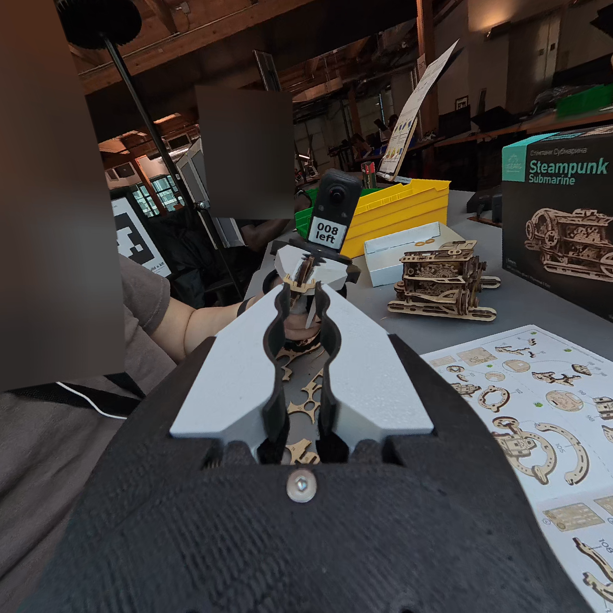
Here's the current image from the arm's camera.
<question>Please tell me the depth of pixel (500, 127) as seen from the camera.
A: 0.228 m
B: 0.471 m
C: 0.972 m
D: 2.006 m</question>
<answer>D</answer>
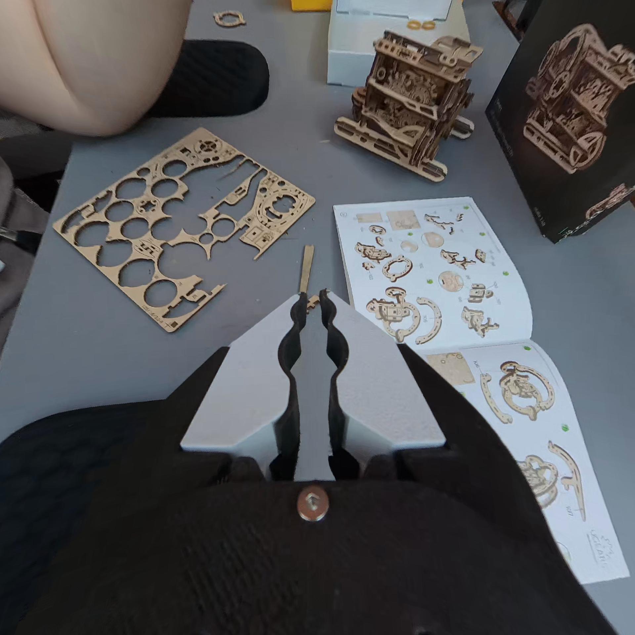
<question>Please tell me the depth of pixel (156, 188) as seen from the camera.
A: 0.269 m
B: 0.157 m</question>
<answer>A</answer>
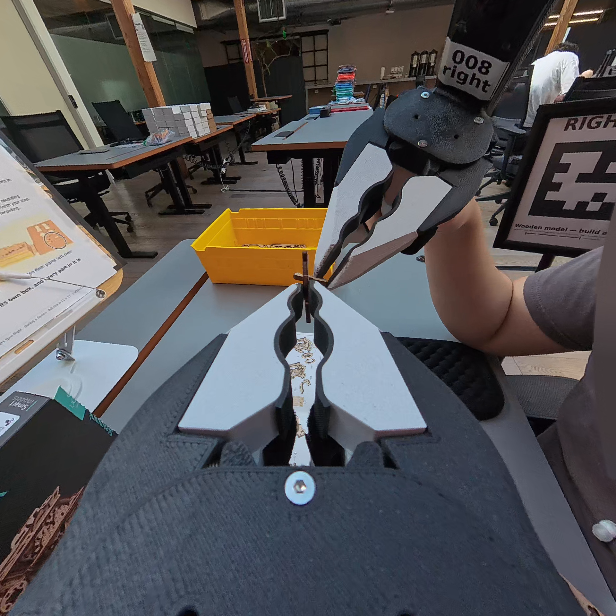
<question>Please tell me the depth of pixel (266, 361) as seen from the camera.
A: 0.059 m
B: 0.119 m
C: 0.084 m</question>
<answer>C</answer>
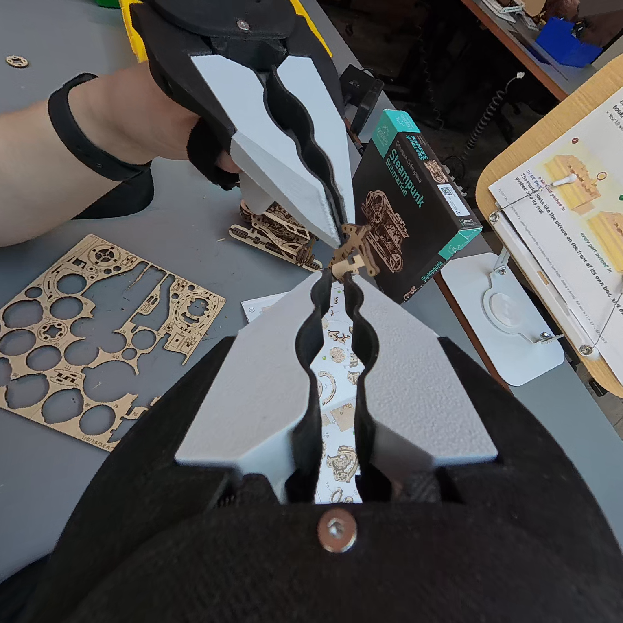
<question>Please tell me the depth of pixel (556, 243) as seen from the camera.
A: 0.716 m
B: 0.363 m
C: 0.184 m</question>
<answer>B</answer>
